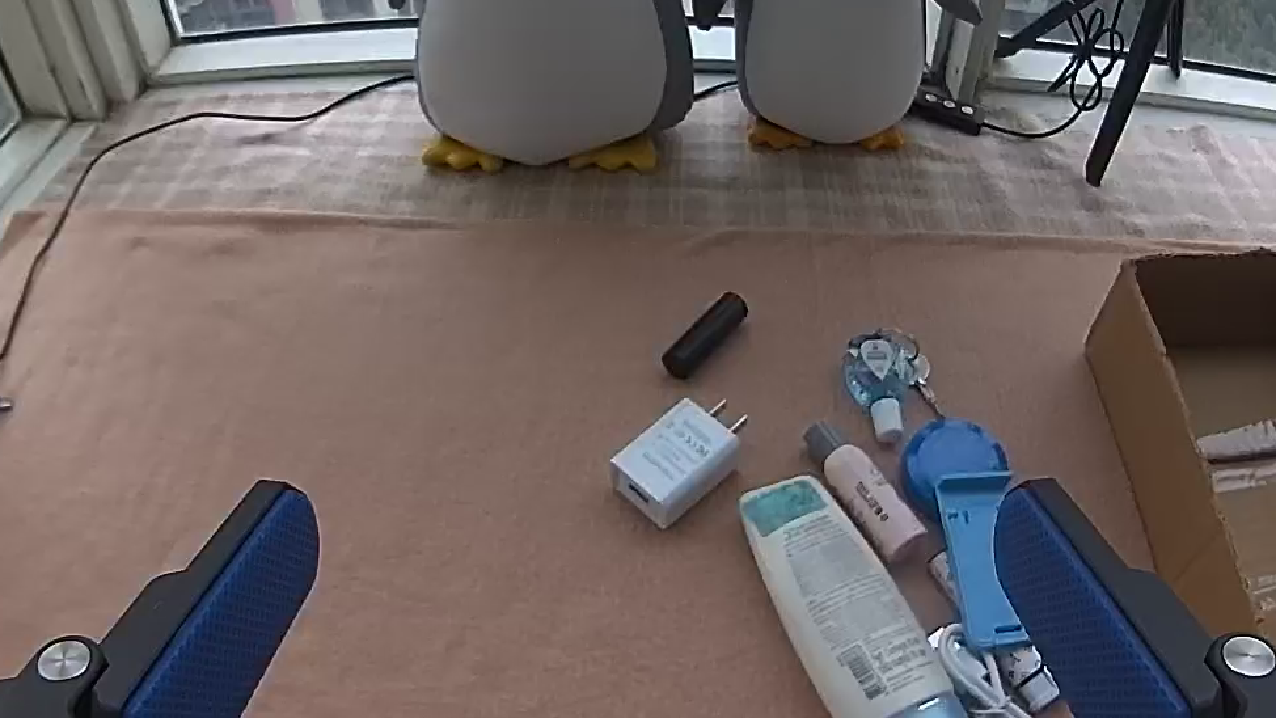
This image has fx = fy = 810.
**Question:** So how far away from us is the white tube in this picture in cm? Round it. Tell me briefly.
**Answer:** About 26 centimetres from the camera.

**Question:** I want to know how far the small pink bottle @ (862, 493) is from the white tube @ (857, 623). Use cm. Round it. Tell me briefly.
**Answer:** Close to 6 centimetres.

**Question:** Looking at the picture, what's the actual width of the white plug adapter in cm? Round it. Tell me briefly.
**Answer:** About 5 centimetres across.

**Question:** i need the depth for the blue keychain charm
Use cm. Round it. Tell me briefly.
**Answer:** Roughly 36 centimetres.

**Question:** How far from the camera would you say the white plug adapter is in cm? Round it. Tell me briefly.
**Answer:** I'd estimate 32 centimetres.

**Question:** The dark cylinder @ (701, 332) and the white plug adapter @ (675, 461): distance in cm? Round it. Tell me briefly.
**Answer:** Around 8 centimetres, point to point.

